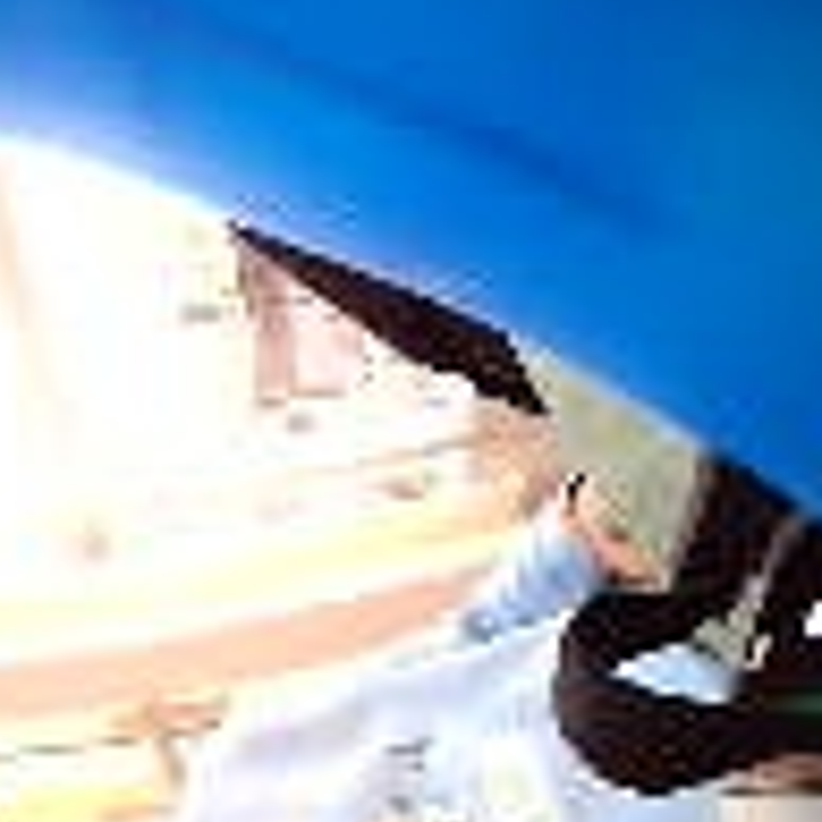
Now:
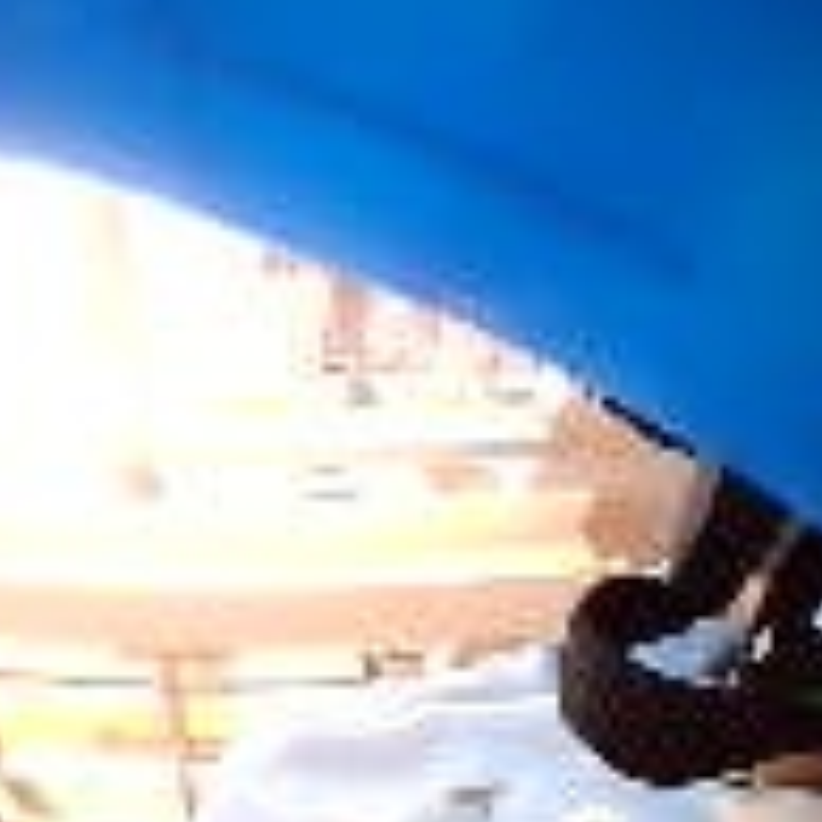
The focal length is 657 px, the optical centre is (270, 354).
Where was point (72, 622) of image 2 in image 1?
[48, 694]
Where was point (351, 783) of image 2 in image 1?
[301, 764]
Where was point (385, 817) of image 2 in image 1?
[333, 786]
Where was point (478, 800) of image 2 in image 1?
[410, 754]
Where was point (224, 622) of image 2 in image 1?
[193, 666]
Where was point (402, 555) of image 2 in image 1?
[349, 570]
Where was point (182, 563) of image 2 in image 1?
[141, 617]
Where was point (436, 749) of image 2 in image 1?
[367, 718]
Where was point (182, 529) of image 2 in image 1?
[136, 585]
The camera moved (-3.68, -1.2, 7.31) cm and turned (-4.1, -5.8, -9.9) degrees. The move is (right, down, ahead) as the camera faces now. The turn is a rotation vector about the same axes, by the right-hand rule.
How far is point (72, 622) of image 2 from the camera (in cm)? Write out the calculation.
In image 1: (48, 694)
Lens distortion: too large to triangulate
Depth by eye: about 131.8 cm
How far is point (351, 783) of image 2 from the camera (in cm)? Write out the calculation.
In image 1: (301, 764)
Lens distortion: too large to triangulate
Depth by eye: about 41.4 cm
